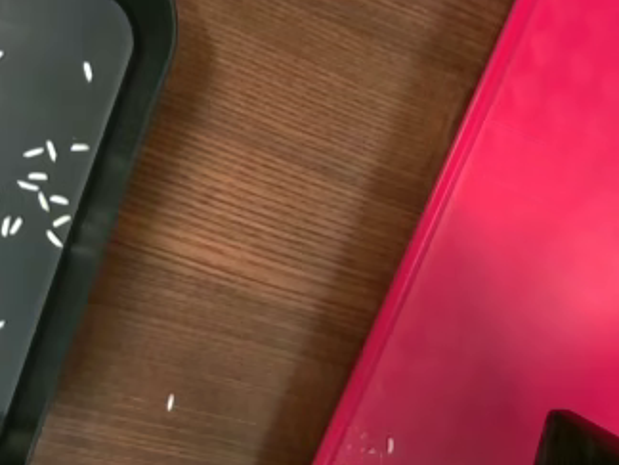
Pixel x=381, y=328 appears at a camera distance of 244 millimetres.
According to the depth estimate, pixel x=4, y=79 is 184 millimetres from the camera.
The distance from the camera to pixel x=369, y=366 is 246 millimetres.
